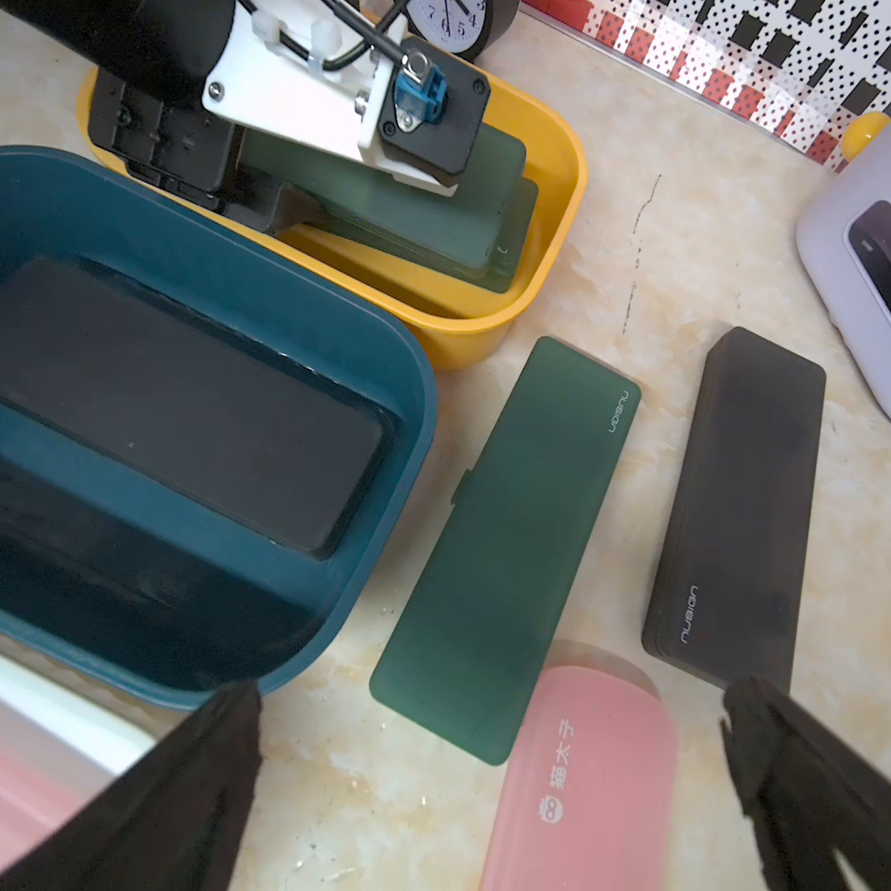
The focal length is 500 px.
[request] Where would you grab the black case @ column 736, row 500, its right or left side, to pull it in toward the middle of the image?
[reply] Left
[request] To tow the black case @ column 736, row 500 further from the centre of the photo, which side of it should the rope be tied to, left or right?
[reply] Right
